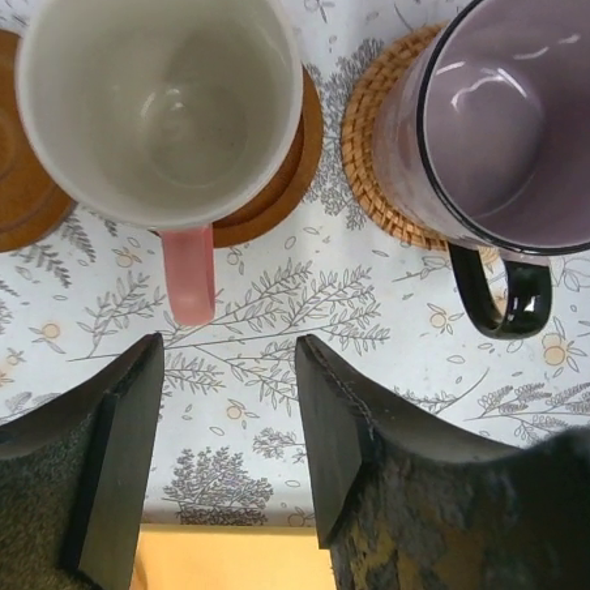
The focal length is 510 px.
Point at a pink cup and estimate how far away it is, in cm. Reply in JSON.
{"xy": [158, 75], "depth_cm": 22.6}
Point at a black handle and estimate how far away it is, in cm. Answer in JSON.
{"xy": [527, 313], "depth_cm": 17.9}
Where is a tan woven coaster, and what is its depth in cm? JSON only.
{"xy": [393, 62], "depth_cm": 23.9}
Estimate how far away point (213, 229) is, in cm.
25.0
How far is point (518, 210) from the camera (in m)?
0.224
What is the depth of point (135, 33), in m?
0.179
